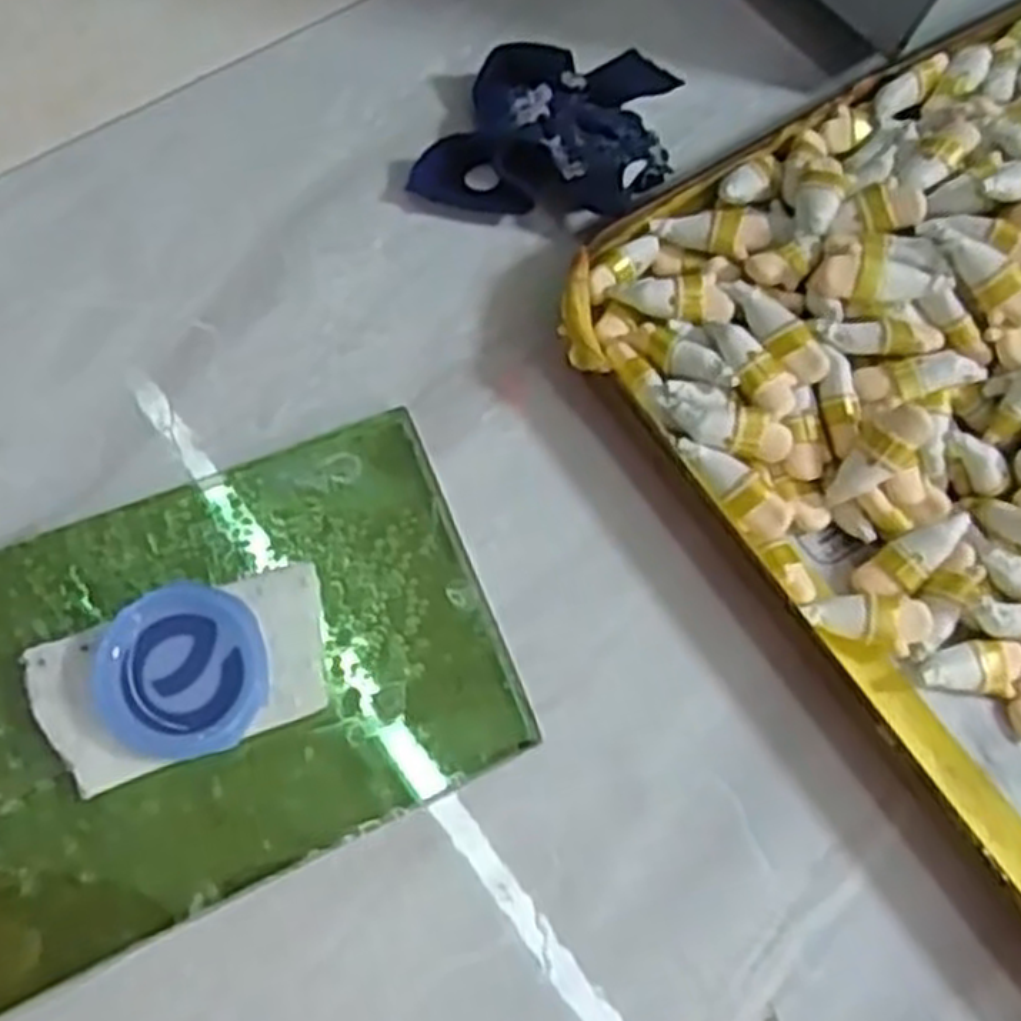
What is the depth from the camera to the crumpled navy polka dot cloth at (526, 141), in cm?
21.8
